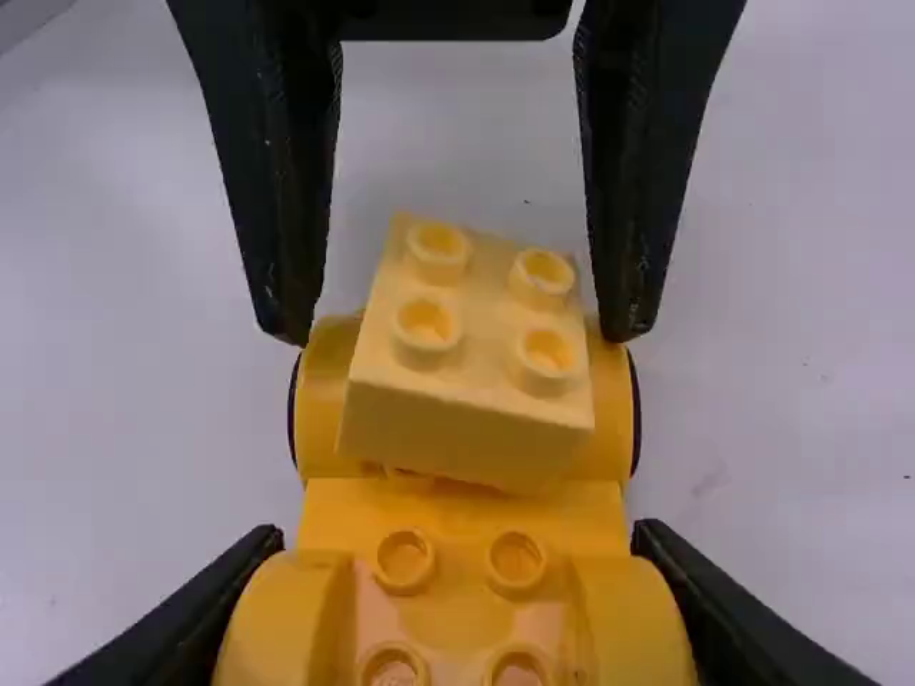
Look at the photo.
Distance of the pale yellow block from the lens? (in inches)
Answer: 3.1 inches
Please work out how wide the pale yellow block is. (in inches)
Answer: 1.3 inches
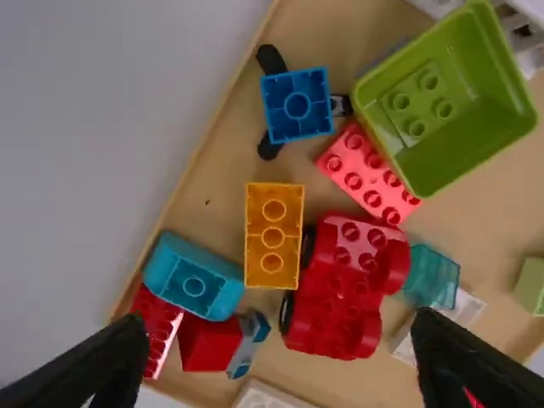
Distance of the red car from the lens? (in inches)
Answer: 8.0 inches
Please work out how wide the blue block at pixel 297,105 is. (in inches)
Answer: 1.3 inches
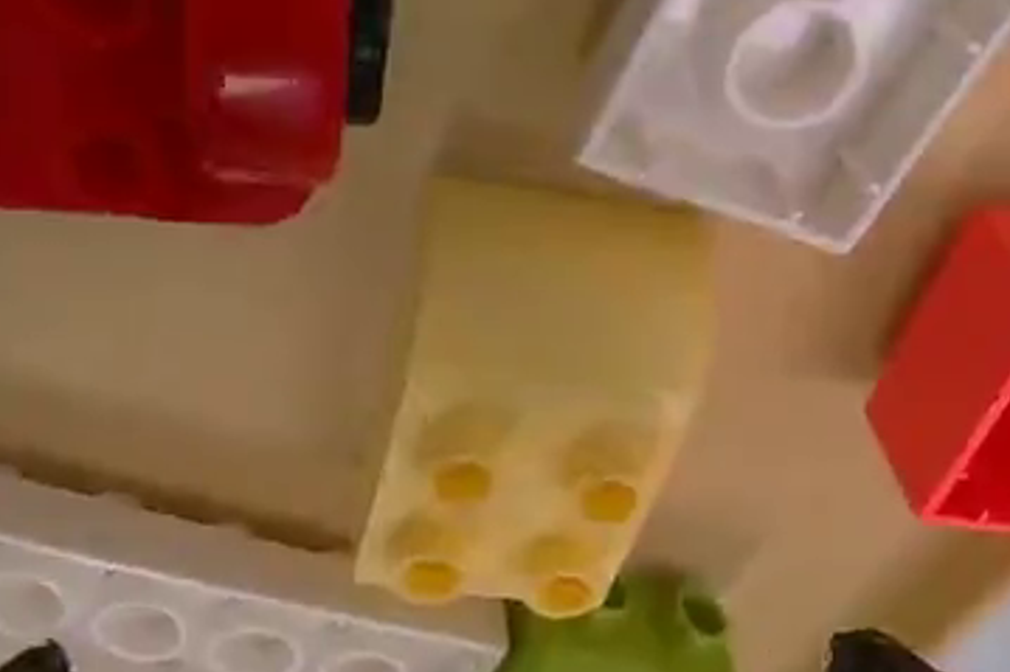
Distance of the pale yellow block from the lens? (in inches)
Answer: 4.5 inches
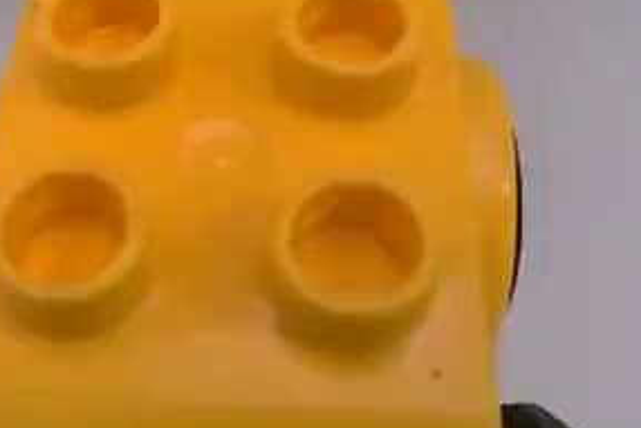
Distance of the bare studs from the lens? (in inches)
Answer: 2.8 inches
